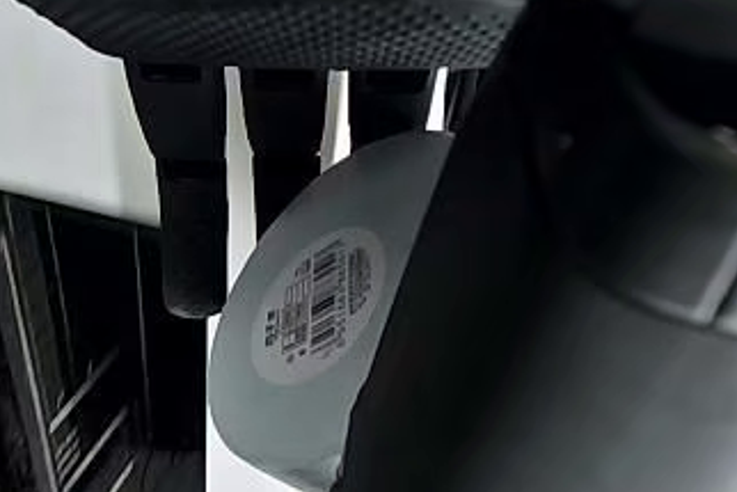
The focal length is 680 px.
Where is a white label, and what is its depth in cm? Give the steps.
Position in the image: (319, 305)
Endpoints: (259, 372), (377, 241)
Size in pixels = √((377 - 259)² + (372 - 241)²) = 176 px
True size ≈ 2.8 cm
Depth = focal length × true size / size in pixels = 680 × 2.8 / 176 = 10.8 cm
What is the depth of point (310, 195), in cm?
11.9
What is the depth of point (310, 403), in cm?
9.7
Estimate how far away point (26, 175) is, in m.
0.273
